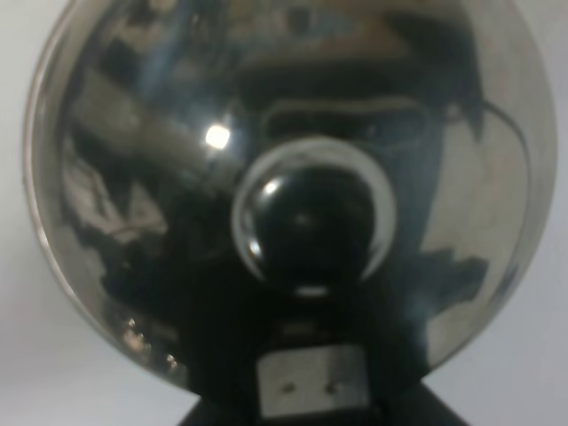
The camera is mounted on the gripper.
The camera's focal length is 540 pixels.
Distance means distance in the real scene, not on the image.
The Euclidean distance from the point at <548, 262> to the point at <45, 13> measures 10 in.
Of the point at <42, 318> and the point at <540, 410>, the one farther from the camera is the point at <540, 410>.
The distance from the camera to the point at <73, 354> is 10 in.
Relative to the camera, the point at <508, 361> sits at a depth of 12 in.
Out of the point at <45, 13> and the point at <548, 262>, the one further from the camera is the point at <548, 262>.
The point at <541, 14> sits 11 in from the camera.
